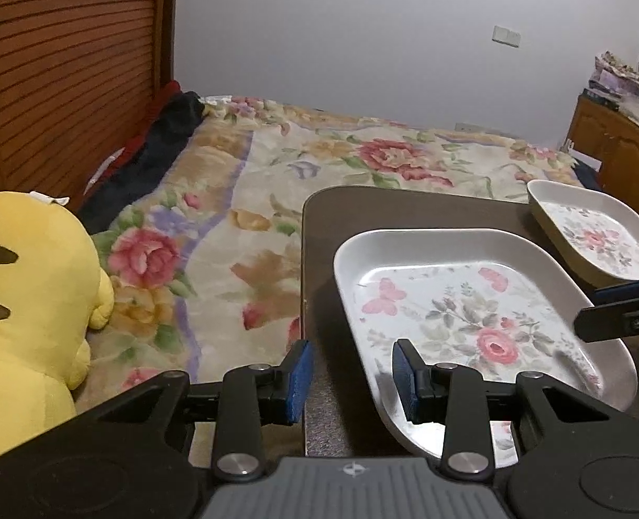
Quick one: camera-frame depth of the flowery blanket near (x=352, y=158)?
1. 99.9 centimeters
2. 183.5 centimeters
1
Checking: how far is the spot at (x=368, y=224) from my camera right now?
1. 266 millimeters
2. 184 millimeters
1
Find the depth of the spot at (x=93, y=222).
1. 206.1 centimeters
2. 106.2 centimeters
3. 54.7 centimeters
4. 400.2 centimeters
3
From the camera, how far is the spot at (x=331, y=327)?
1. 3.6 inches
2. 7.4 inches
2
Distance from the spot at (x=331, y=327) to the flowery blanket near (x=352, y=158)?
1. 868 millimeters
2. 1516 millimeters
1
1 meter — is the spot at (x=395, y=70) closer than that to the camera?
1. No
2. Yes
1
